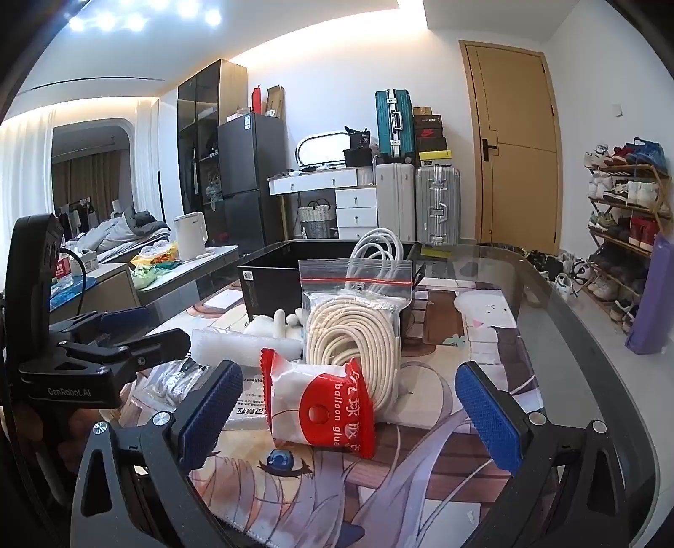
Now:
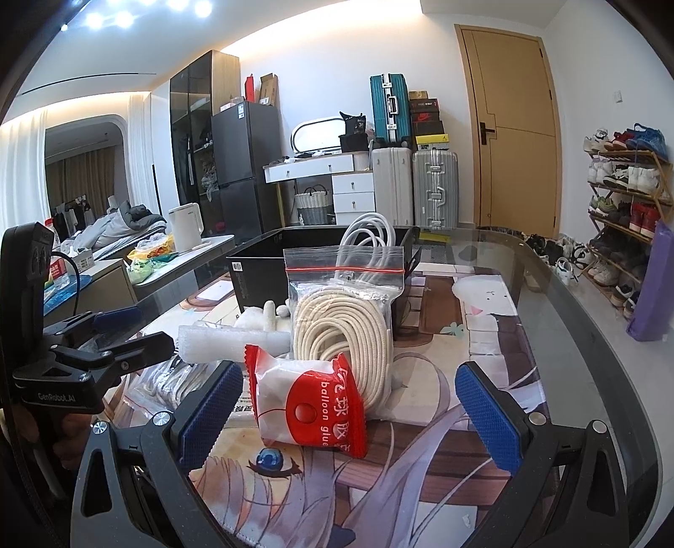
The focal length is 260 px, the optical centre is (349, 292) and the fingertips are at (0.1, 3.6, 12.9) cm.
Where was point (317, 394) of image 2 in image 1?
[330, 395]
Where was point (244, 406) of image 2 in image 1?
[254, 409]
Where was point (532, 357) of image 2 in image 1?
[531, 366]
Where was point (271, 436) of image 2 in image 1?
[284, 437]
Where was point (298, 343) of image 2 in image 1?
[311, 349]
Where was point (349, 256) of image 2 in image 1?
[360, 269]
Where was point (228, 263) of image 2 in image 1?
[238, 272]
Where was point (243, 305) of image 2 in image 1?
[252, 313]
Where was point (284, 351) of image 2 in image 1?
[295, 357]
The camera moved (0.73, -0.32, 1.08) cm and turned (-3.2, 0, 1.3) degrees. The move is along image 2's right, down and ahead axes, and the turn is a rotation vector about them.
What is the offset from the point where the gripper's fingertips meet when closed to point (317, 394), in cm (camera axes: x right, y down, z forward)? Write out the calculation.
In image 1: (330, 395)
Lens distortion: small
Without the rotation = (330, 395) rotated by (3.2, 0, -1.3) degrees = (333, 379)
Parallax in x = 333 - 317 = 16 px
Pixels from centre = 333 - 349 = -16 px
Depth = (focal length * move right - pixels from centre * move ahead) / parallax = (260 * 0.73 - (-16) * 1.08) / 16 = (189.8 - (-17.28)) / 16 = 207.08 / 16 = 12.9 cm
Right of the camera ≈ -1.7 cm
Down from the camera ≈ 5.4 cm
From the fingertips = (right, down, depth) - fingertips = (-1.7, 5.4, 12.9) - (0.1, 3.6, 12.9) = (-1.8, 1.8, 0.0) cm
If I closed now, would that point be between the fingertips? maybe
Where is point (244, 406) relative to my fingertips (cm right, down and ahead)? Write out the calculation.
In image 1: (254, 409)
Lens distortion: too large to triangulate
Estimated depth ≈ 15.6 cm
Right of the camera ≈ -7.2 cm
Down from the camera ≈ 7.9 cm
From the fingertips = (right, down, depth) - fingertips = (-7.2, 7.9, 15.6) - (0.1, 3.6, 12.9) = (-7.3, 4.3, 2.7) cm
If I closed now, would that point be between the fingertips? no
